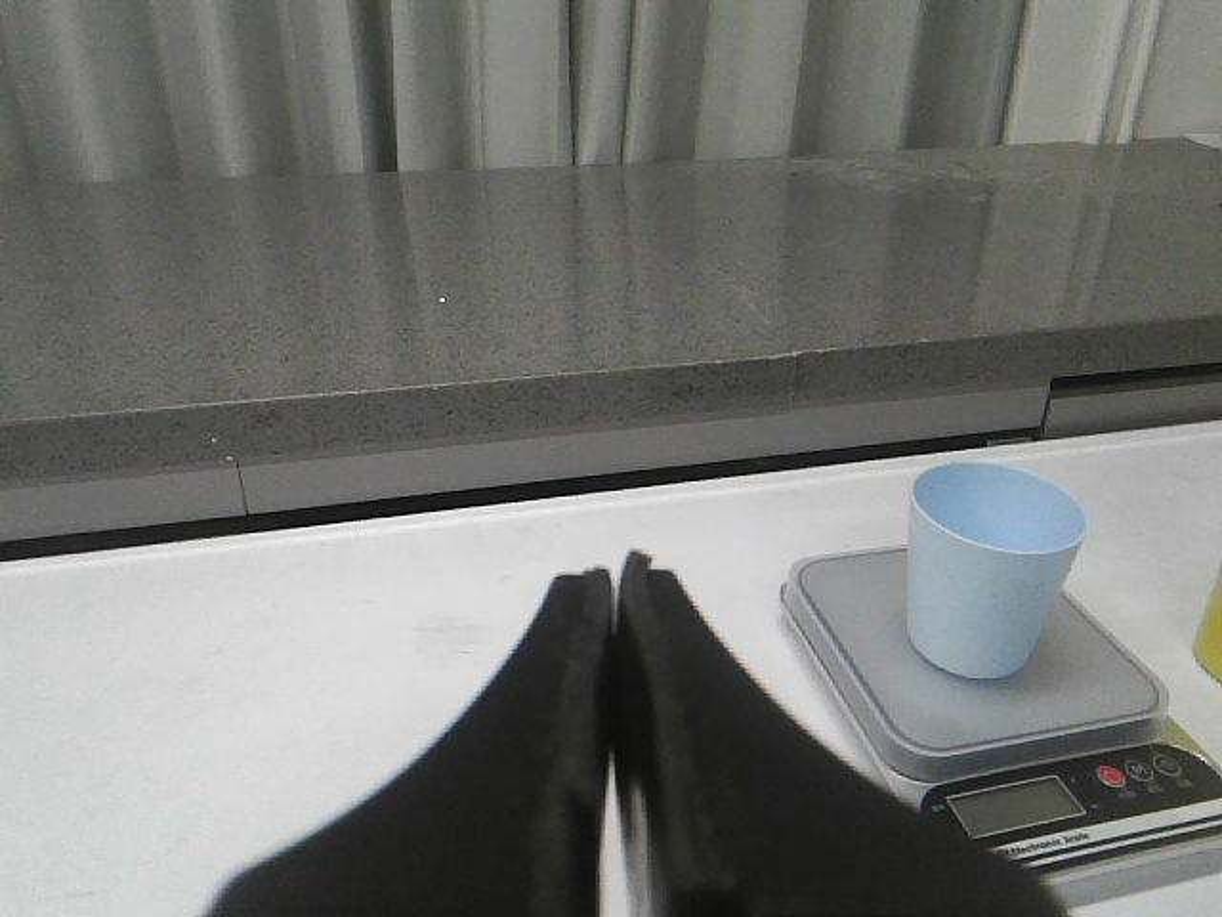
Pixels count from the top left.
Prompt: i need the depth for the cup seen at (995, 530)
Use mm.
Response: 456

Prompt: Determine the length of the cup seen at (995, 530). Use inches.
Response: 4.0

